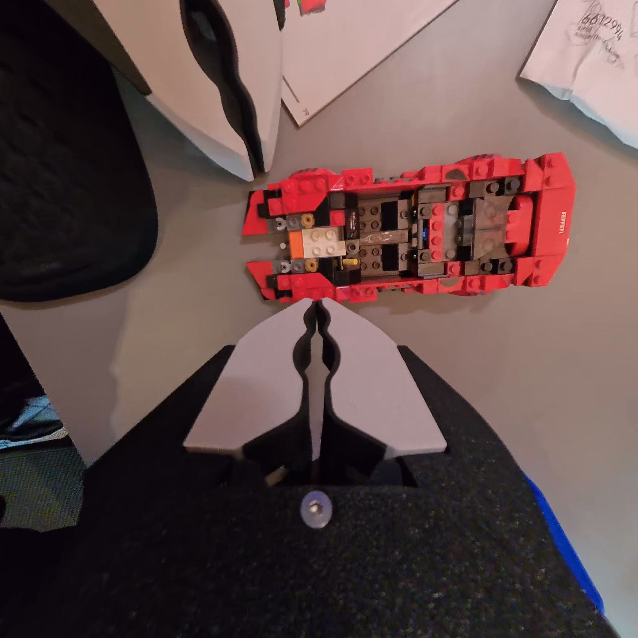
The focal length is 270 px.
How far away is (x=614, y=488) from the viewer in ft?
0.718

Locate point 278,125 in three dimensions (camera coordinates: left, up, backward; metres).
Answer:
(0.023, 0.109, -0.155)

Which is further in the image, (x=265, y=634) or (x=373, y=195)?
(x=373, y=195)

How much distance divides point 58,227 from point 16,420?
0.416 meters

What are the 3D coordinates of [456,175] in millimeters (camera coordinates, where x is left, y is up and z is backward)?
(-68, 71, -135)

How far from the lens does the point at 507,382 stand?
19.5 cm

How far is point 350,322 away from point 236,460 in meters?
0.062

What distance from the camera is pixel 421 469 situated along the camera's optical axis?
60 mm

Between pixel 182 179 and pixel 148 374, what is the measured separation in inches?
5.10

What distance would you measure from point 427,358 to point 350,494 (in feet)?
0.510

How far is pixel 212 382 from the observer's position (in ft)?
0.265

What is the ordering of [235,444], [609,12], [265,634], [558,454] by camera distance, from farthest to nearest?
[558,454] → [609,12] → [235,444] → [265,634]

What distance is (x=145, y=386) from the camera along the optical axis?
194 millimetres

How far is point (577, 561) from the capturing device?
0.127 m

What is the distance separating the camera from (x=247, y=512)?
5.0 centimetres

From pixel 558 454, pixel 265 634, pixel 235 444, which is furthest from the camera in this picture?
pixel 558 454

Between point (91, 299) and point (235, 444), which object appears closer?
point (235, 444)

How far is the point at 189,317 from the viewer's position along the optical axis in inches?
7.17

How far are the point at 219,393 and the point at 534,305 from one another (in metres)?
0.202

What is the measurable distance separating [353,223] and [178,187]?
10.5 cm

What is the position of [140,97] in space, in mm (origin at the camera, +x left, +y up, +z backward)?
(97, 121, -150)

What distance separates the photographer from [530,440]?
8.17 inches
